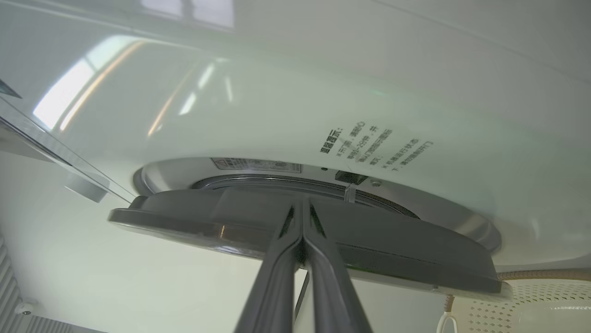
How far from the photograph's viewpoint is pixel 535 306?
0.348 metres

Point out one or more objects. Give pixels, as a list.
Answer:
- white washing machine [323,93]
- door [392,250]
